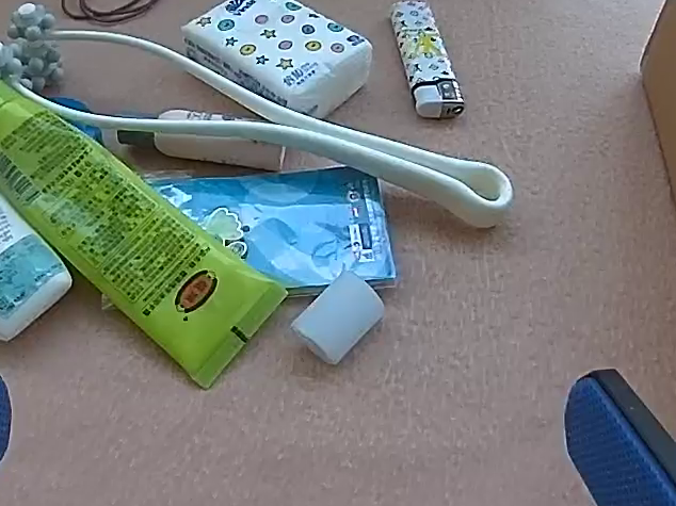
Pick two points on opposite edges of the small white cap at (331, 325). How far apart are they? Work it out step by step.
Real size ≈ 3.1 cm
Edge pixels: (309, 348), (370, 287)
Apparent size = √((370 − 309)² + (348 − 287)²) = 86 px
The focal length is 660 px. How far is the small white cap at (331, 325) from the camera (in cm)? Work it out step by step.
Depth = focal length × real size / apparent size = 660 × 3.1 / 86 = 23.8 cm
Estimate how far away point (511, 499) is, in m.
0.19
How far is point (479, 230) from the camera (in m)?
0.26
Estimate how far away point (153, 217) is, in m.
0.24
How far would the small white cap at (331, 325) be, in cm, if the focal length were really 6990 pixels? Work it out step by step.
Depth = focal length × real size / apparent size = 6990 × 3.1 / 86 = 252.0 cm
